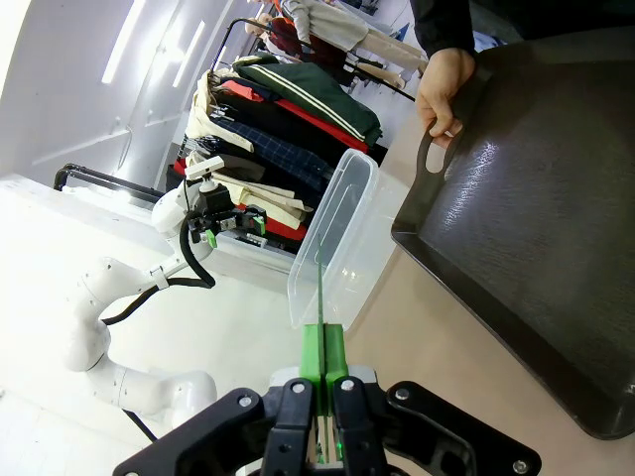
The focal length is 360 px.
<question>Work out how far the spot at pixel <66, 391> is from the camera's viewpoint. I need it in metres.</question>
<answer>2.01 m</answer>
<question>Work out how far the spot at pixel <61, 240> is from the camera's viewpoint. I need it in metres.</question>
<answer>1.60 m</answer>
<question>Work out how far the spot at pixel <186, 324> is from the camera's viewpoint. I need it in metres.</question>
<answer>1.85 m</answer>
<question>Work out how far the spot at pixel <36, 293> is from the camera's viewpoint. I need it in metres.</question>
<answer>1.69 m</answer>
<question>Work out how far the spot at pixel <175, 421> is from the camera's viewpoint. I need it in metres.</question>
<answer>0.76 m</answer>
<question>Work out how far the spot at pixel <550, 365> is from the camera's viewpoint. I need it in metres.</question>
<answer>0.21 m</answer>
<question>the depth at the spot at pixel <260, 132> (metres)?</question>
<answer>1.61 m</answer>
